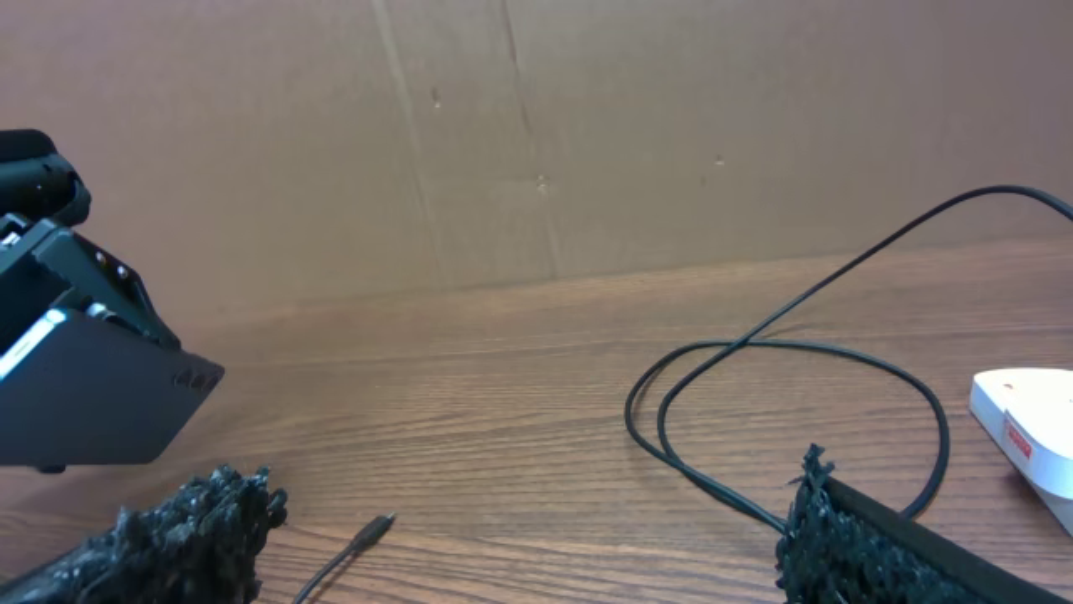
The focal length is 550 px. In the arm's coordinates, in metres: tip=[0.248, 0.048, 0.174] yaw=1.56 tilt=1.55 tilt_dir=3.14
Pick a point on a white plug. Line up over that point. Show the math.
White plug: pixel (1023, 396)
Going straight down, the gripper lands: below the picture
Error right in the picture ≈ 0.240 m
Error up in the picture ≈ 0.173 m
Picture right, in the arm's axes = (cos(yaw), sin(yaw)) = (cos(1.56), sin(1.56)) = (0.011, 1.000)
Picture up, in the arm's axes = (-sin(yaw), cos(yaw)) = (-1.000, 0.011)
Move = error right × picture right + error up × picture up = 0.240 × (0.011, 1.000) + 0.173 × (-1.000, 0.011) = (-0.170, 0.242) m
Goal = tip + move = (0.248, 0.048) + (-0.170, 0.242) = (0.078, 0.290) m
Length of the move = √((-0.170)² + 0.242²) = 0.296 m
Already lined up (within 0.02 m)? 0.296 ≥ 0.02, so no
